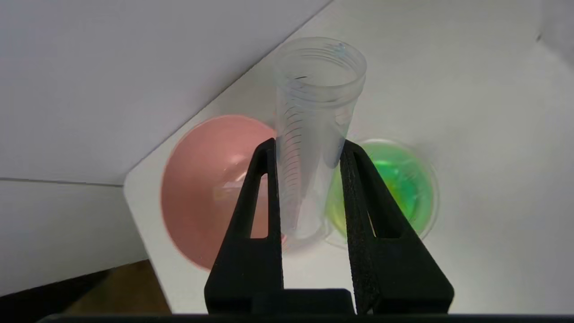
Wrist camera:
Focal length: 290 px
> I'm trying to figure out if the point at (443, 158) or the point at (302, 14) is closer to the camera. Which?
The point at (443, 158)
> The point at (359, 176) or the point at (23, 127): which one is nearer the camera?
The point at (359, 176)
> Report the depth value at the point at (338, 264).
Approximately 311 mm
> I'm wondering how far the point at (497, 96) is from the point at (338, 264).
Approximately 232 mm
